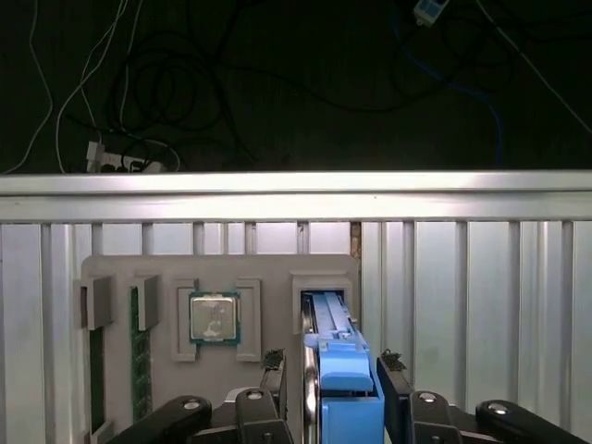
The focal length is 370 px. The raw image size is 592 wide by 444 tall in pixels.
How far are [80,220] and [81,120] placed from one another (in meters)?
1.028

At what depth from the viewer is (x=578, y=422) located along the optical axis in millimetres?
275

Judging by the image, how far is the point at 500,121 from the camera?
108.8 centimetres

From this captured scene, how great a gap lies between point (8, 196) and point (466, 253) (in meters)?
0.355

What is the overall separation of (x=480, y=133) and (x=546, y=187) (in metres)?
0.932

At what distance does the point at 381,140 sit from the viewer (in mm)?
1096

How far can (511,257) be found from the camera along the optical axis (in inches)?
10.79

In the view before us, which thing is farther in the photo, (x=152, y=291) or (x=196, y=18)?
(x=196, y=18)

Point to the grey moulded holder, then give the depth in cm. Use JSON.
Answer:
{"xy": [278, 270], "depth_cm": 27.0}

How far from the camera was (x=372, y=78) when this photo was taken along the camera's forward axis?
1.088 meters

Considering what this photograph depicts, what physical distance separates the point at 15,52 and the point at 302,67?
2.949 ft

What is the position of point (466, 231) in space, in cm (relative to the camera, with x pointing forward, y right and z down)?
(27.5, 12.9, 0.4)

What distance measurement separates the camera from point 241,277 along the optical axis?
10.51 inches

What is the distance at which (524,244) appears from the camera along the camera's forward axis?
0.898 feet

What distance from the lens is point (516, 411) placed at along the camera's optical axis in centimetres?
9.9

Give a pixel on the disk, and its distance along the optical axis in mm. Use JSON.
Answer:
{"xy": [330, 319], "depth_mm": 180}

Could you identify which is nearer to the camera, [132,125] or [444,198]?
[444,198]

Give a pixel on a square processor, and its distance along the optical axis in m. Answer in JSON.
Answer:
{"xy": [215, 317], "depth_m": 0.259}

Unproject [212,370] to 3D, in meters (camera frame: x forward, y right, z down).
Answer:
(0.272, -0.062, 0.107)
